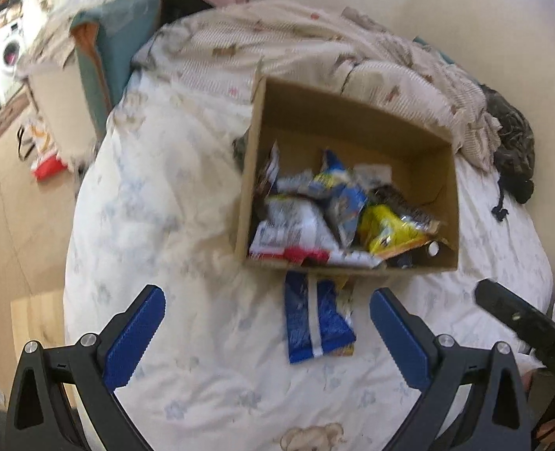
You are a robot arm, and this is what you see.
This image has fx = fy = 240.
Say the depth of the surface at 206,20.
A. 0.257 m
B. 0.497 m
B.
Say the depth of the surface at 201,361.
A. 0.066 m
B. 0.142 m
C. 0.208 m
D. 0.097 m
C.
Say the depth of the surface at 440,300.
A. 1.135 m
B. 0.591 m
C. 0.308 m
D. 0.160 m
C.
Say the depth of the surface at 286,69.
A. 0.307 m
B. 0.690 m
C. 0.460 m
C.
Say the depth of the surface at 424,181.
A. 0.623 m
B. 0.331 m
B.
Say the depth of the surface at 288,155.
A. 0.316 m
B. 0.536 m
A.
